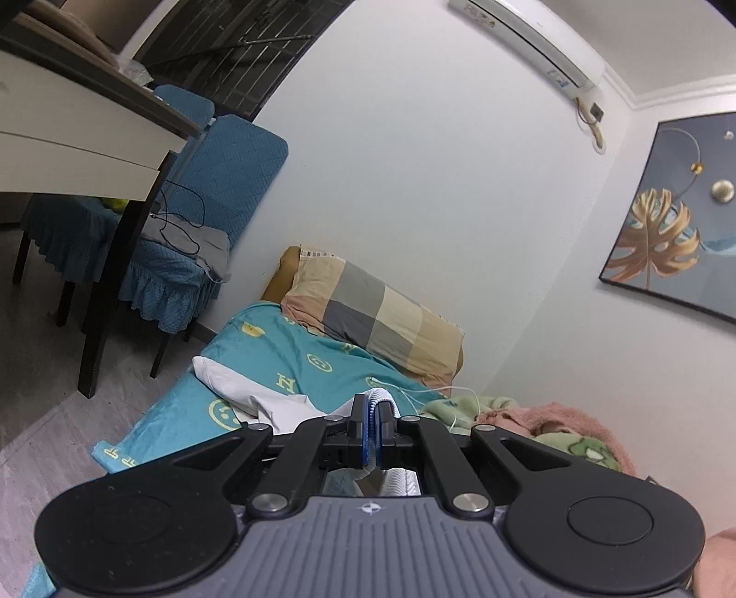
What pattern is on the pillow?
It has a checked pattern of large beige, grey and yellowish blocks.
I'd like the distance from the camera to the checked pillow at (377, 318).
Maybe 1.2 meters.
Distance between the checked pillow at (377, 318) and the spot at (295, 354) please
About 0.5 meters.
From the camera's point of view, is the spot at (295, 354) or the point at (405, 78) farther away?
The point at (405, 78).
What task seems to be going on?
Tidying a bed or clothes
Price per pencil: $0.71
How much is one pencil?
$0.71
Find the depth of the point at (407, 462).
About 0.1 meters.
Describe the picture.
A black two-jawed gripper points at a bed with a teal sheet, a pillow and rumpled fabrics, in a white-walled room with blue-covered chairs, a table, an air conditioner and a framed leaf picture.
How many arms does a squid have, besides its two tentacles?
A squid has eight arms besides its two tentacles.
